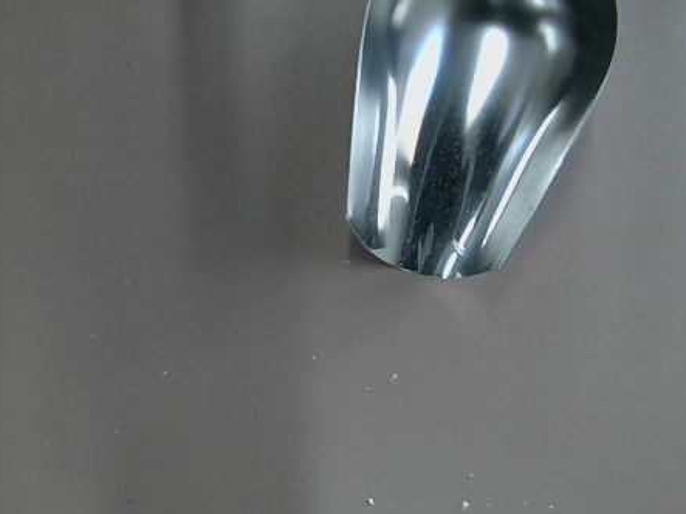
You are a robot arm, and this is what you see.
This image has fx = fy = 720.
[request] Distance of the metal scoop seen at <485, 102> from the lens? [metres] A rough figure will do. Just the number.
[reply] 0.29
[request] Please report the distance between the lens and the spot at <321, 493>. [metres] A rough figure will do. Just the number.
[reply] 0.31
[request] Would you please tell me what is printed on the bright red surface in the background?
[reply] The surface is actually a plain grey-brown, with no printing visible on it.
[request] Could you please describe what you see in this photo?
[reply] A shiny, curved metal scoop extends down from the top edge of the view, over a plain grey-brown surface. Bright streaks of light reflect off the metal. A few tiny pale crumbs or specks are scattered across the surface, mostly in the lower part of the photo.
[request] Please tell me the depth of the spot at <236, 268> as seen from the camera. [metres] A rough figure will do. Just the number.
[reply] 0.32
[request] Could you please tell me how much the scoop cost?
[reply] I can't tell from the photo.
